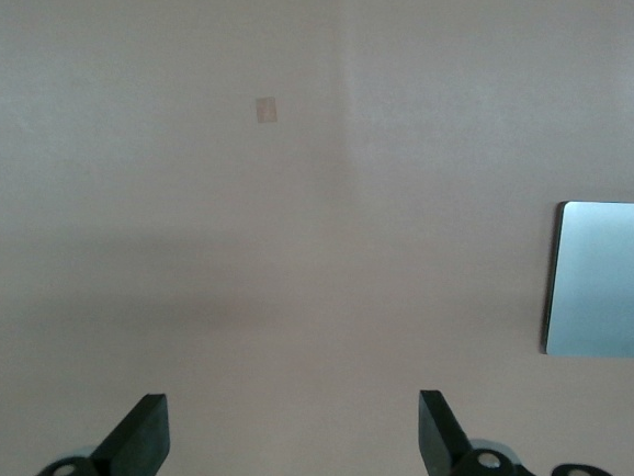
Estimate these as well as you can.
From the lens, the point at column 409, row 462 is about 0.594 m away.
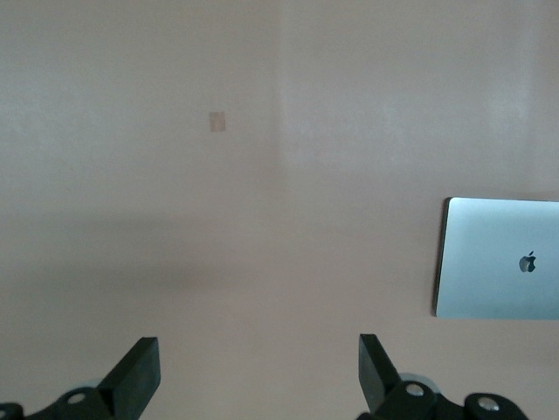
From the lens, the point at column 423, row 279 is about 0.577 m away.
